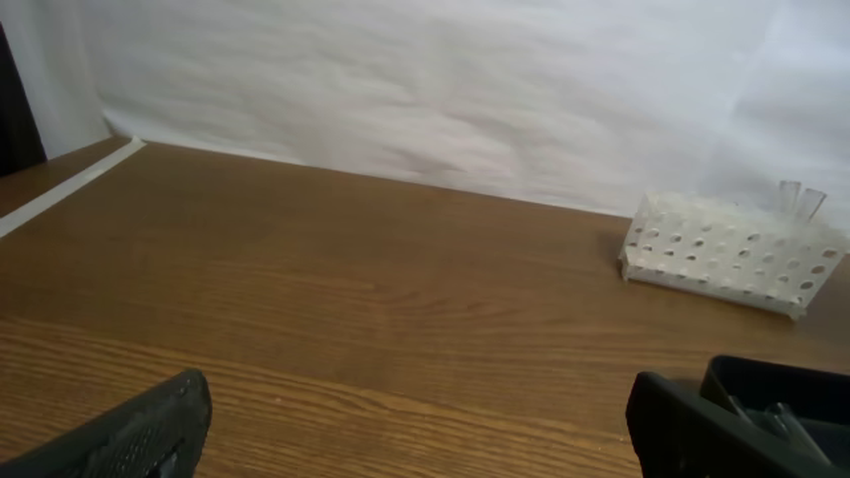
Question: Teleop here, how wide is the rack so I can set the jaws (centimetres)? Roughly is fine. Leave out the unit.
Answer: 9

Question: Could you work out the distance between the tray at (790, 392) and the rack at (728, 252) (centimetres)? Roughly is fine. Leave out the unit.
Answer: 15

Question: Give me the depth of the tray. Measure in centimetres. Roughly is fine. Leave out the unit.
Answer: 32

